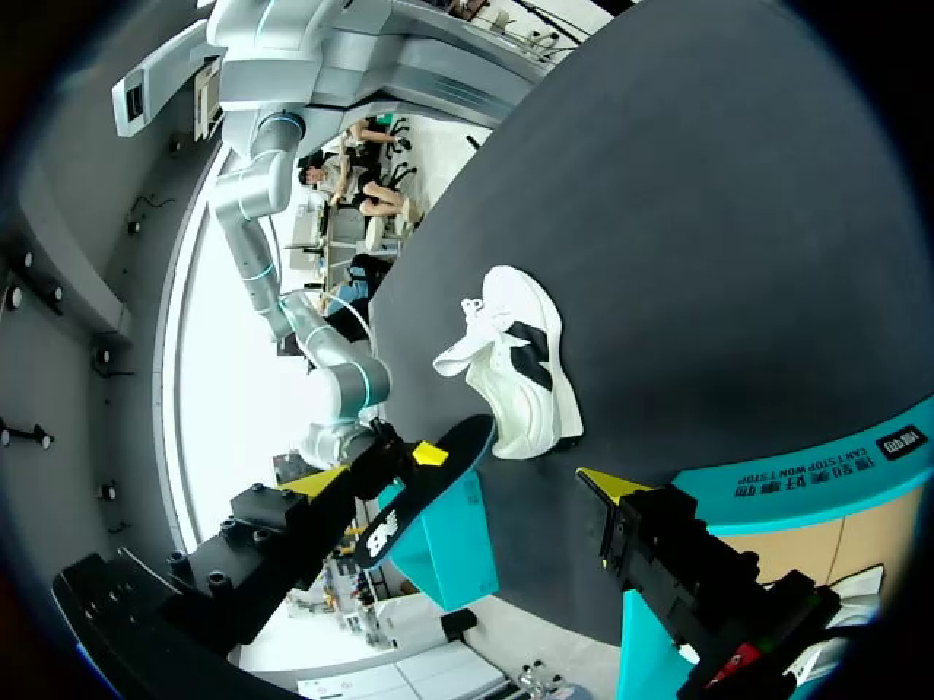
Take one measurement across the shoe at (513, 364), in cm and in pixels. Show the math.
Physical size ≈ 24.1 cm
Opposite edges: (468, 299), (565, 437)
Size in the image = √((565 − 468)² + (437 − 299)²) = 169 px
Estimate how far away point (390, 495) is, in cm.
84.0
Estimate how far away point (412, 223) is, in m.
2.673
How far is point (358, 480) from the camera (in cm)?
39.2
